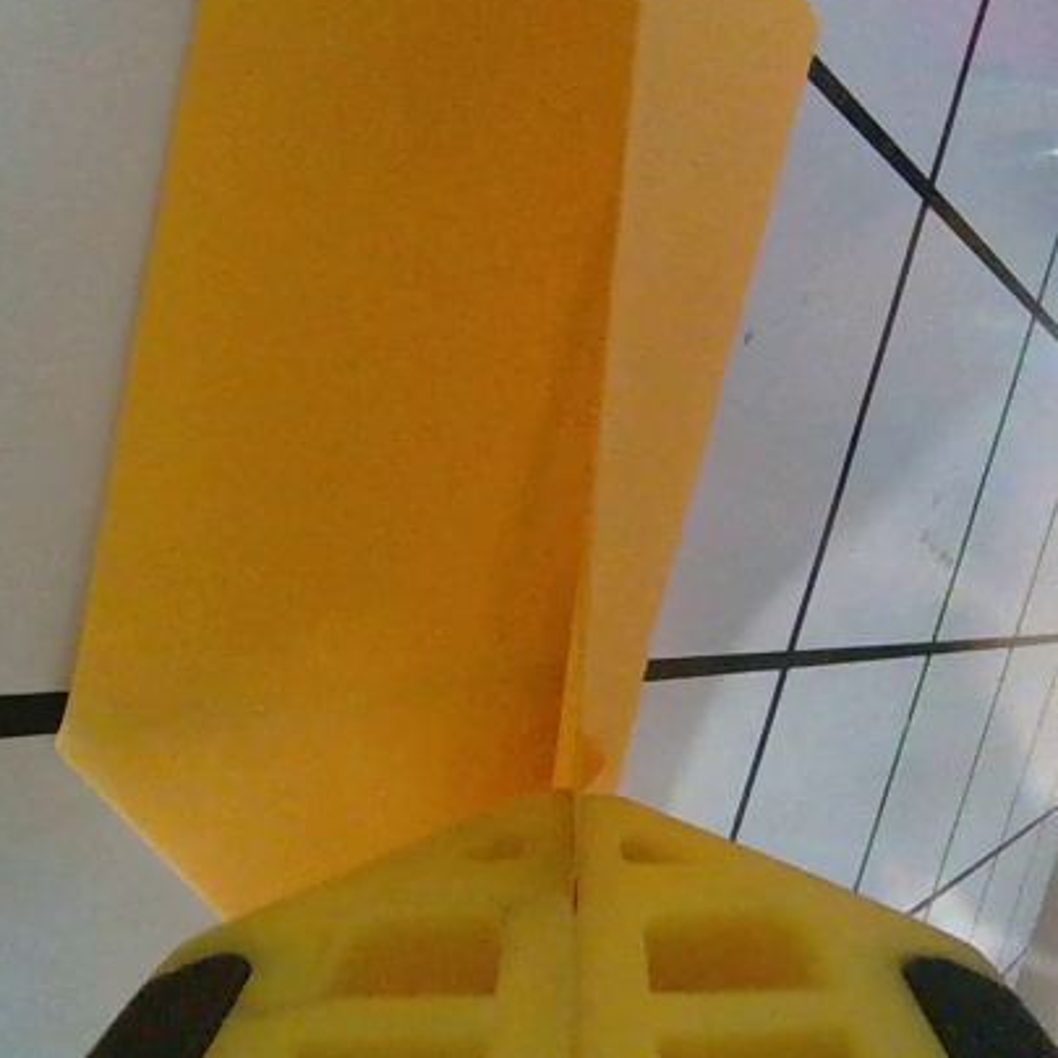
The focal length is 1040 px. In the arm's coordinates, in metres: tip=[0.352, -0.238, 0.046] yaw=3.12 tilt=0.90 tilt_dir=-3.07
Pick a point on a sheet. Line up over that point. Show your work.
Sheet: at (400, 359)
Where the gripper would land: (325, 708)
Gap right in the picture ≈ 0.014 m
Gap up in the picture ≈ 0.037 m
Picture right, in the arm's axes = (cos(yaw), sin(yaw)) = (cos(3.12), sin(3.12)) = (-1.000, 0.022)
Picture up, in the arm's axes = (-sin(yaw), cos(yaw)) = (-0.022, -1.000)
Move = gap right * picture right + gap up * picture up = 0.014 * (-1.000, 0.022) + 0.037 * (-0.022, -1.000) = (-0.015, -0.037) m
New position = tip + move = (0.352, -0.238) + (-0.015, -0.037) = (0.337, -0.275) m
Length of the move = sqrt((-0.015)^2 + (-0.037)^2) = 0.040 m
Lined up already (within 0.02 m)? 0.040 >= 0.02, so no
